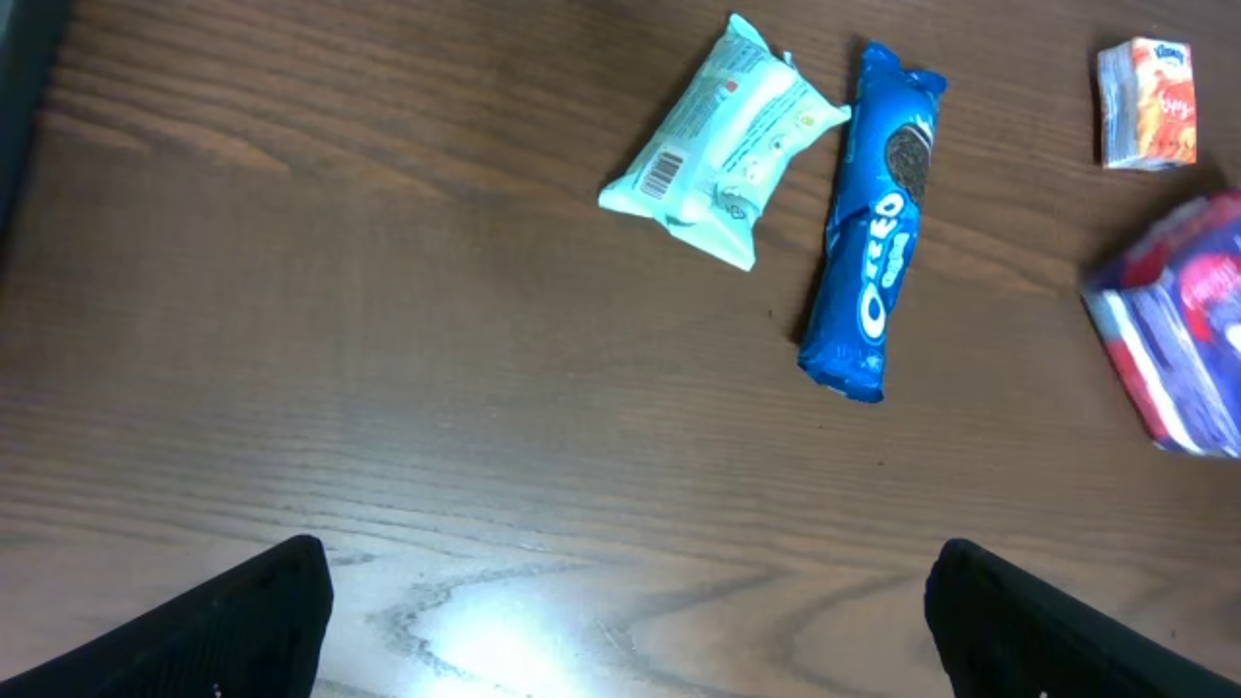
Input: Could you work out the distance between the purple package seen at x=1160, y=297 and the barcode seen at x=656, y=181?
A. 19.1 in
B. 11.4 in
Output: B.
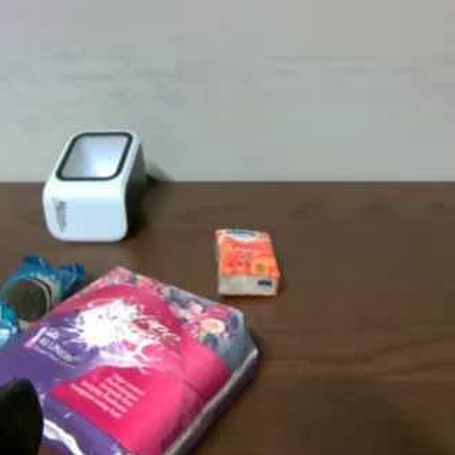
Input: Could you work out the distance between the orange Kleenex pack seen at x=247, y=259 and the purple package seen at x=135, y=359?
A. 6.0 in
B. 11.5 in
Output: A.
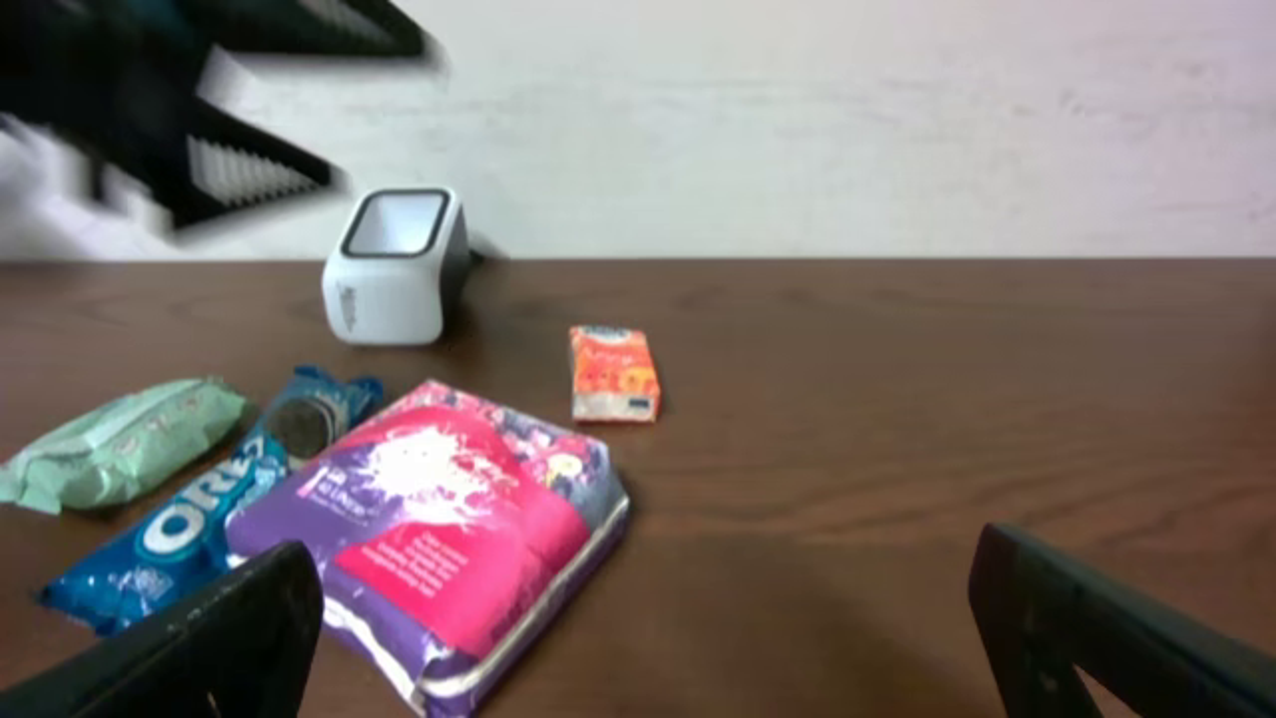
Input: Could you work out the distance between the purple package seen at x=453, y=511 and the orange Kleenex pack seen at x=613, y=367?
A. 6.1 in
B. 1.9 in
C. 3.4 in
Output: A.
